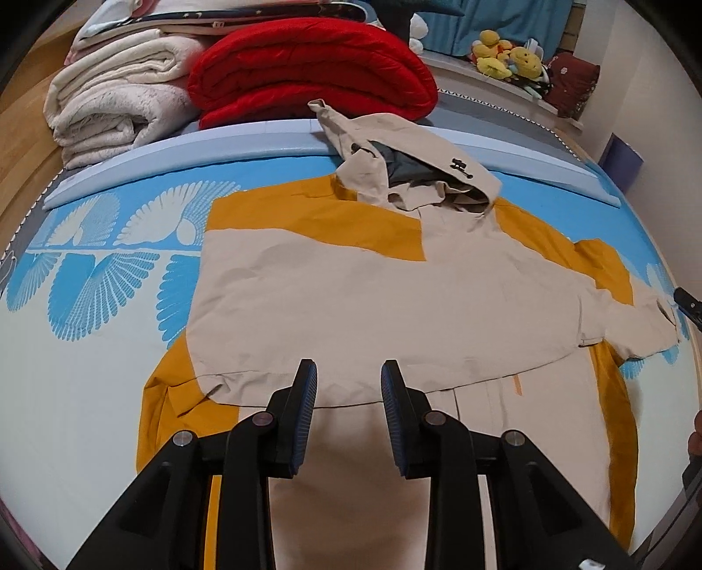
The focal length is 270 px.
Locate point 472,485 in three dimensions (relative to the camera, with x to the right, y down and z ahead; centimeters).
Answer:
(3.1, 4.7, 5.1)

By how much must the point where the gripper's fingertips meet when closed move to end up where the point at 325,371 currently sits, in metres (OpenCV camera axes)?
(-0.021, 0.030, 0.102)

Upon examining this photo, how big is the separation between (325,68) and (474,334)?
1.865ft

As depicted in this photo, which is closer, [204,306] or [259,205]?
[204,306]

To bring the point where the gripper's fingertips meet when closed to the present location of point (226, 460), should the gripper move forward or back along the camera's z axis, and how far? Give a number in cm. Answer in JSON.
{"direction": "back", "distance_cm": 7.1}

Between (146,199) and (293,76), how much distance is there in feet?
1.277

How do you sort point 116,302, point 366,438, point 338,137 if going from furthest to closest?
point 338,137 > point 116,302 > point 366,438

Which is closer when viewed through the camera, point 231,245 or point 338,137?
point 231,245

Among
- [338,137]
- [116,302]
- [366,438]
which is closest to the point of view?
[366,438]

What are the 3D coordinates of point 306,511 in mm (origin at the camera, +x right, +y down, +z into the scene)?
(-35, 173, 167)

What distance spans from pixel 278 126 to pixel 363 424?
55.9cm

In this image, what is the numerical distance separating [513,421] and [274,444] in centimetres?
25.0

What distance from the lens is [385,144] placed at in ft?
1.258

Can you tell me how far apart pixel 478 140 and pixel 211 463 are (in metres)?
0.753

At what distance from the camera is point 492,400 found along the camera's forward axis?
0.228 meters

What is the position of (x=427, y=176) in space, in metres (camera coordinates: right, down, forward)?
(0.117, -0.184, 0.369)

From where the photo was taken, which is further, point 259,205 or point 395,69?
point 395,69

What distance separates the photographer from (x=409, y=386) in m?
0.234

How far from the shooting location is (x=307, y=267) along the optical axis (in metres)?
0.278

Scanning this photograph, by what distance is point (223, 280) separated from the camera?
252mm

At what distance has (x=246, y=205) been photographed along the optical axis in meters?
0.316

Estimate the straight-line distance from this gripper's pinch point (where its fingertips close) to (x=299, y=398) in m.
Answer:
0.041

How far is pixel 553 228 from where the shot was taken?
1.288 ft

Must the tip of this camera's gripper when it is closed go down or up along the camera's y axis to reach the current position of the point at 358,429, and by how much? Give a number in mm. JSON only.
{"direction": "down", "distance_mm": 76}

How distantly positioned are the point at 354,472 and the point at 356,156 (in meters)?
0.355

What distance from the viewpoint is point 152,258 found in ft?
0.986

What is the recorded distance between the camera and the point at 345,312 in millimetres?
263
